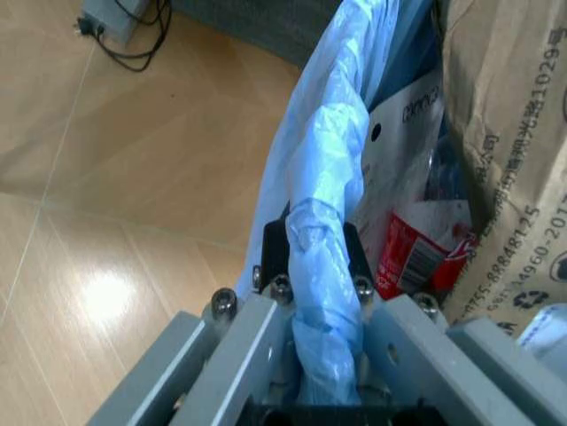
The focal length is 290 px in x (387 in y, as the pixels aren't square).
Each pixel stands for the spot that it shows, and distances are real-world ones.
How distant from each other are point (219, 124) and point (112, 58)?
0.38m

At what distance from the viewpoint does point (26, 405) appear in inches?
26.99

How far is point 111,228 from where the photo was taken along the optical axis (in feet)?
2.72

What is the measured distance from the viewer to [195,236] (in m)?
0.89

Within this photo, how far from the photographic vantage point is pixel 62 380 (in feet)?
2.34

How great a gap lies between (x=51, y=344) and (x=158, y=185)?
0.41m

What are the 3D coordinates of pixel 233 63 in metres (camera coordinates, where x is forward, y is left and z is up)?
(1.081, 0.186, 0.424)

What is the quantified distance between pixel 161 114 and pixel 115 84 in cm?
16.0

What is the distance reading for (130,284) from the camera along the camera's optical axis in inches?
31.81

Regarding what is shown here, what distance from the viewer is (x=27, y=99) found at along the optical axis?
2.788 feet

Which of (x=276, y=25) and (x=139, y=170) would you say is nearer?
(x=139, y=170)

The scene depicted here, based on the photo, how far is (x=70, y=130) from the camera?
86.2cm

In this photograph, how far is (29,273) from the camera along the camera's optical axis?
2.455ft

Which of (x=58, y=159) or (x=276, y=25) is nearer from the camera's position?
(x=58, y=159)

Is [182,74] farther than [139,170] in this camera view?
Yes

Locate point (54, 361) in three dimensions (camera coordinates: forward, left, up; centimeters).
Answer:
(71.9, 57.3, -27.5)

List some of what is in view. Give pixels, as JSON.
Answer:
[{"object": "bag", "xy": [323, 265]}]

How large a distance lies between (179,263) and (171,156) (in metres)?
0.26
